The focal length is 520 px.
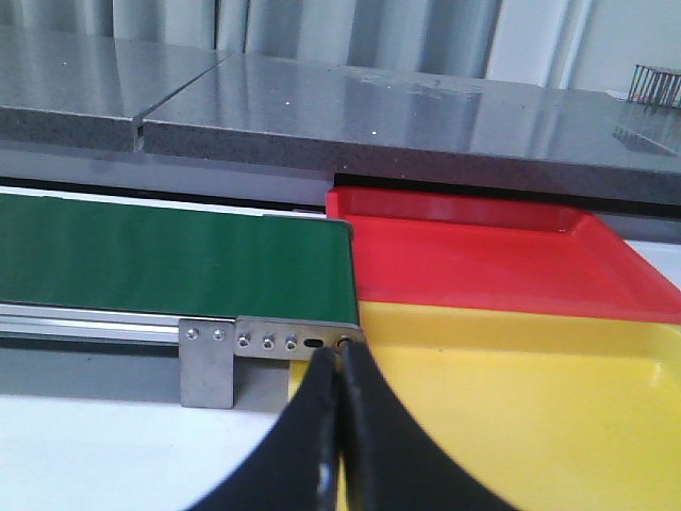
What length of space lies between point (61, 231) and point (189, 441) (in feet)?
0.616

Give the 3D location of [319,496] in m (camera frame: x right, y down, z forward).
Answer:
(-0.002, 0.031, 0.064)

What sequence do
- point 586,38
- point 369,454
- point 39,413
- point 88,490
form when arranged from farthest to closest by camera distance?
1. point 586,38
2. point 39,413
3. point 88,490
4. point 369,454

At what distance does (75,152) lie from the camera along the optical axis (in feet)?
1.983

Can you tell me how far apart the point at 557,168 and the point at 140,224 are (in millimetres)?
459

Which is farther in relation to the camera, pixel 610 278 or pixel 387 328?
pixel 610 278

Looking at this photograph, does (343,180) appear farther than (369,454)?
Yes

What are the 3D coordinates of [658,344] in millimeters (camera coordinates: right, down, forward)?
(260, 82, 429)

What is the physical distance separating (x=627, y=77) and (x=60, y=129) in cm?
116.5

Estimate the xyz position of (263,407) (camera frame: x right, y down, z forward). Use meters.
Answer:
(-0.050, 0.110, 0.353)

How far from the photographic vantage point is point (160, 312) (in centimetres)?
31.8

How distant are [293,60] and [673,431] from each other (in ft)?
3.155

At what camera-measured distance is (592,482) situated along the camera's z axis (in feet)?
1.048

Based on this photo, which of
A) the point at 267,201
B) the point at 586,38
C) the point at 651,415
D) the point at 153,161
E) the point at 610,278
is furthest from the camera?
the point at 586,38

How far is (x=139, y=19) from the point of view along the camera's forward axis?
1141 millimetres

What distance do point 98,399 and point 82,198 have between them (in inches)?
13.08

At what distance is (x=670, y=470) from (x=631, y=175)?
0.381 metres

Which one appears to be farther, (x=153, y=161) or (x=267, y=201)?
(x=267, y=201)

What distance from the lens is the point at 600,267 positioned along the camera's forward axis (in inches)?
22.46

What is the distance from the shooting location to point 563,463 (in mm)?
331

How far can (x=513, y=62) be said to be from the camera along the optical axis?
3.817ft

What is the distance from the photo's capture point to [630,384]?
40.7 centimetres

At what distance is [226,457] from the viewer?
0.315 m
